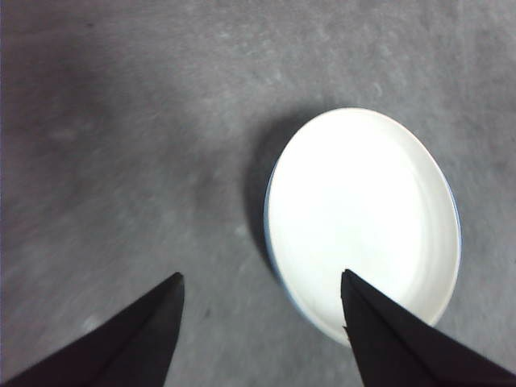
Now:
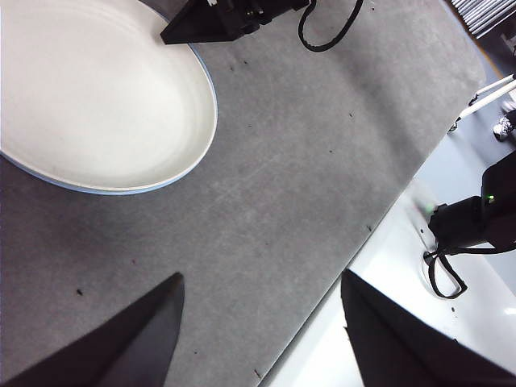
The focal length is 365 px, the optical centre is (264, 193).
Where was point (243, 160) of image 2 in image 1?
hidden
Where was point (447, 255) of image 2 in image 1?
out of view
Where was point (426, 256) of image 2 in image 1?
out of view
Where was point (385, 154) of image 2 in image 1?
out of view
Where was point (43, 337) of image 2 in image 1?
out of view
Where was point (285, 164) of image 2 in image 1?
hidden
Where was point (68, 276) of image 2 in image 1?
out of view
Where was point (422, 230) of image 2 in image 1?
out of view
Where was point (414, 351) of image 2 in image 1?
on the gripper
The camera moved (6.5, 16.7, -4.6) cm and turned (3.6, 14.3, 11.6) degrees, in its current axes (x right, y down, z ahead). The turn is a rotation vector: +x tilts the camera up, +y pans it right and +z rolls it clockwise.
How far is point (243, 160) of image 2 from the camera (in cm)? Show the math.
In image 1: hidden, so can't triangulate
Depth ≈ 38.1 cm
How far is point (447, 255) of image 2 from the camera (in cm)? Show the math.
In image 1: out of view, so can't triangulate
Depth ≈ 50.7 cm
